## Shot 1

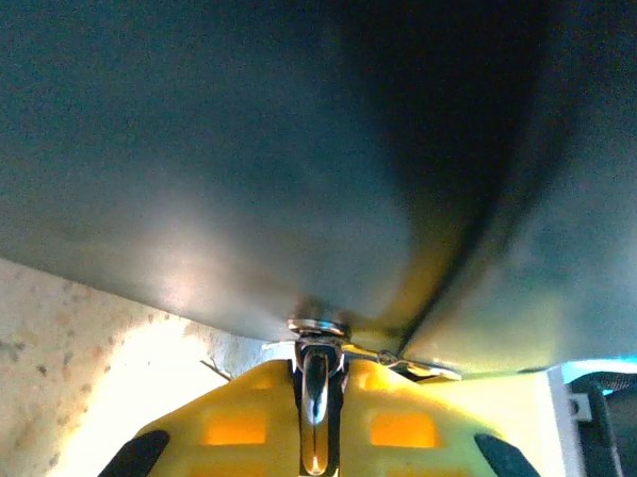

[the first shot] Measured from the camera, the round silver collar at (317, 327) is 87 mm away.
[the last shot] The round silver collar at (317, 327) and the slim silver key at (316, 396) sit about 18 mm from each other.
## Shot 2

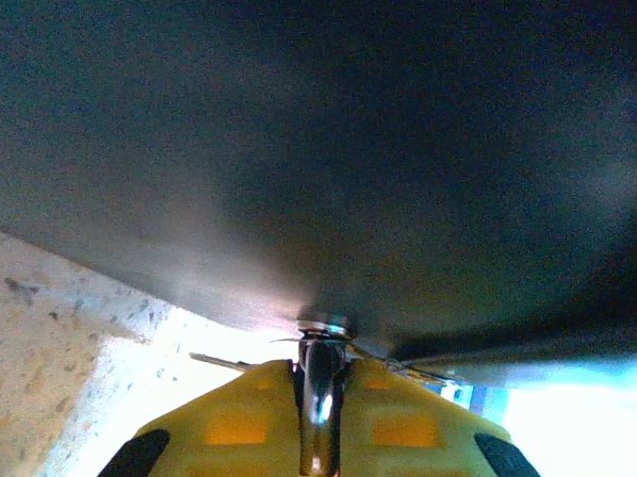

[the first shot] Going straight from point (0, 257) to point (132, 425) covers 55 mm.
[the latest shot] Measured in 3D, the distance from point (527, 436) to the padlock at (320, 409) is 675 mm.
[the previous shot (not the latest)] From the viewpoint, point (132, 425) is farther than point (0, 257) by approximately 36 mm.
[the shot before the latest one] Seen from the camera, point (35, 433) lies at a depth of 70 mm.
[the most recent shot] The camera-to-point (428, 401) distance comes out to 72 mm.
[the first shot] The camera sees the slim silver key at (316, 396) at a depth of 72 mm.
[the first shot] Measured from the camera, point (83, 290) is 77 mm away.
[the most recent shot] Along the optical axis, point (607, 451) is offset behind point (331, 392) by 523 mm.
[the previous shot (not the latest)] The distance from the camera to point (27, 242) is 61 mm.
